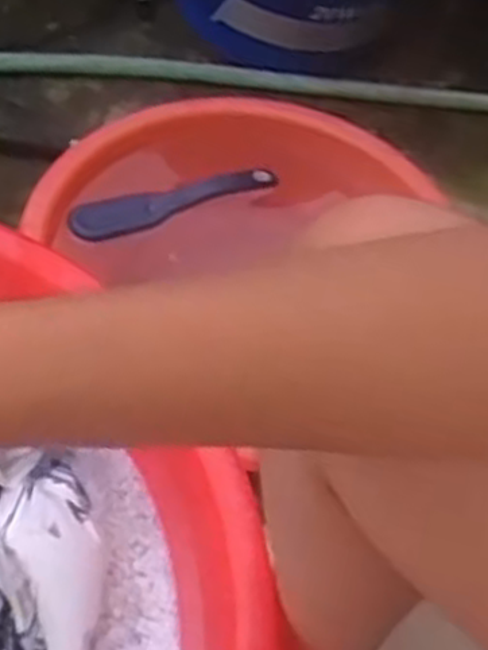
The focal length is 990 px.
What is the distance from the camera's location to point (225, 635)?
55.3 cm

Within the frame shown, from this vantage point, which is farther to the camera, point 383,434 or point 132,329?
point 383,434

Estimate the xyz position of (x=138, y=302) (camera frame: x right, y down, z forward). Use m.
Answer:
(-0.026, -0.006, 0.240)

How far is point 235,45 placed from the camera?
41.96 inches

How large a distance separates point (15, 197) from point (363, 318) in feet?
2.458

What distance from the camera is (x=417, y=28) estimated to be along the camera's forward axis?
1059mm

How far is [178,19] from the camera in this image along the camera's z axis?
1.082 m

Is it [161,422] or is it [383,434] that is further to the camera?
[383,434]

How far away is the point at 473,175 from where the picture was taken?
1049mm

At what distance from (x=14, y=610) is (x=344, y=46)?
2.266ft

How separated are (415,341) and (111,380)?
7.9 cm

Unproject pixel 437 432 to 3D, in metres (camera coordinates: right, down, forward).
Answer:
(0.052, 0.028, 0.280)

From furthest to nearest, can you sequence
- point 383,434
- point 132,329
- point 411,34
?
point 411,34
point 383,434
point 132,329

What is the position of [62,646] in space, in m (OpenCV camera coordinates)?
(-0.107, 0.187, 0.604)

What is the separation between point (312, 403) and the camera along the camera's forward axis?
0.259m

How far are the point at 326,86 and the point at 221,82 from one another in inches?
4.61

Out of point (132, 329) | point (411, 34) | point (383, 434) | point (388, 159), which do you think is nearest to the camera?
point (132, 329)

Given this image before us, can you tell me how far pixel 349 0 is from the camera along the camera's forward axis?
1.000 metres

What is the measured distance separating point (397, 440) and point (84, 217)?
579 millimetres

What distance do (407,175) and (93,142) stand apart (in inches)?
11.17

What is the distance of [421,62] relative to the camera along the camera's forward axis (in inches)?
43.11

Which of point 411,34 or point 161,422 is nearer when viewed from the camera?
point 161,422

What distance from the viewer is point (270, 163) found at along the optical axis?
35.27 inches
